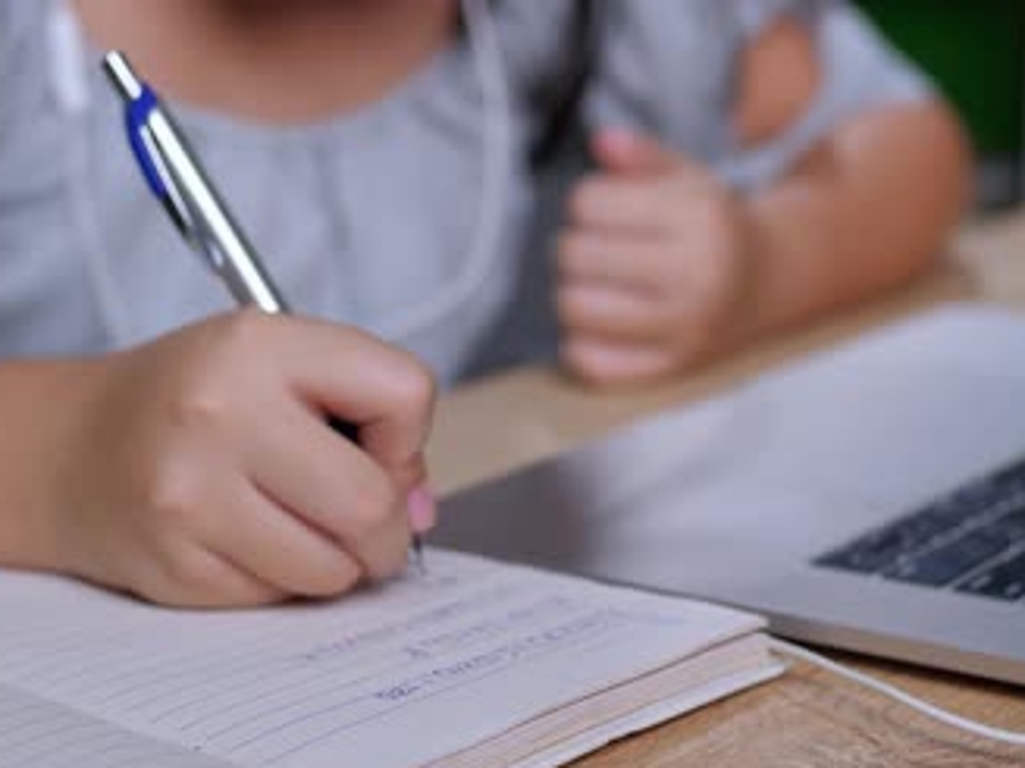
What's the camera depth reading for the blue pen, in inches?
26.4
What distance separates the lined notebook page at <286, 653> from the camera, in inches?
24.0
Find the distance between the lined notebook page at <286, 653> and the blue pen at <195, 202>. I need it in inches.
4.5
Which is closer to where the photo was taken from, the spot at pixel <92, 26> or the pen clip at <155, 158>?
pen clip at <155, 158>
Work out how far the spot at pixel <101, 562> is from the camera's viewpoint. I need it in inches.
25.5
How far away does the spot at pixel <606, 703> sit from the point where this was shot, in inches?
23.3
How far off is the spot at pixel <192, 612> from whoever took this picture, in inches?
25.1
